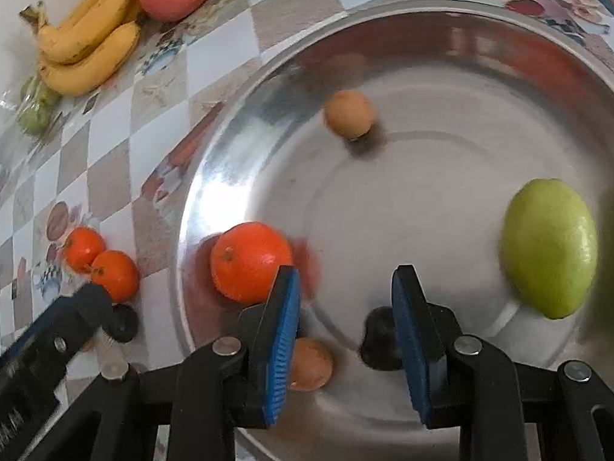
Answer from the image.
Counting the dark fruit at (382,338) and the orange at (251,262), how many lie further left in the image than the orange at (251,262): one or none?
None.

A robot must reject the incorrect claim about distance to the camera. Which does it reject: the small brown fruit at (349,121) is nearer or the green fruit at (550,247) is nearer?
The small brown fruit is nearer.

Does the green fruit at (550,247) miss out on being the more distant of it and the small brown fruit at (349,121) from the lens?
Yes.

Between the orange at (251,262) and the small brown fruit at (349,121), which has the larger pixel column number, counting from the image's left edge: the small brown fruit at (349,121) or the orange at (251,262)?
The small brown fruit.

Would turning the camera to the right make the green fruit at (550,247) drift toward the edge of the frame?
No.

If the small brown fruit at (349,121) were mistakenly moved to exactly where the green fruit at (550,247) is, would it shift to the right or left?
Right.

